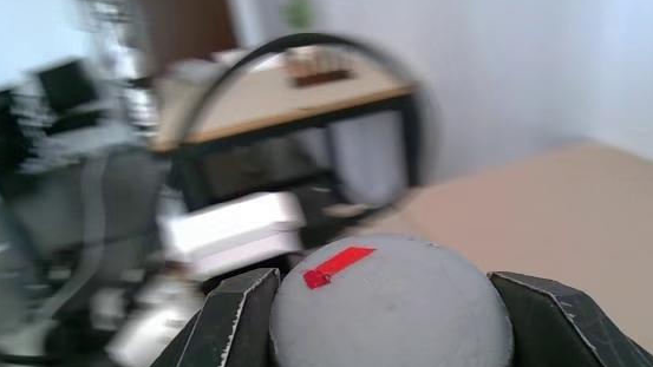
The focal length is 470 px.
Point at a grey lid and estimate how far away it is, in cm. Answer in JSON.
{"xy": [389, 348], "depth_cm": 8.2}
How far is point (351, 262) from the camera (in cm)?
10.0
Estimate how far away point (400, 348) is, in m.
0.082
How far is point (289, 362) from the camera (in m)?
0.083
